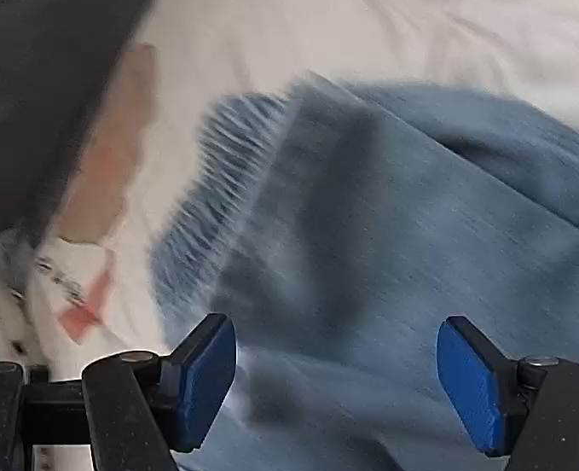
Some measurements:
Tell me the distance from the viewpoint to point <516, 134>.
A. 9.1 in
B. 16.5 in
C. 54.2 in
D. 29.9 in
A

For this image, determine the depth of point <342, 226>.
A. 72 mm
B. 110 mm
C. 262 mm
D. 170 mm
C

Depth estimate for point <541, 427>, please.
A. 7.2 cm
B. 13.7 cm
A

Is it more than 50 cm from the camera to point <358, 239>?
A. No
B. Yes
A

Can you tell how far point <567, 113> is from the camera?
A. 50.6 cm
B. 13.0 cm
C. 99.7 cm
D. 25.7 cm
D

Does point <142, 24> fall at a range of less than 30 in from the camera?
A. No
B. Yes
B

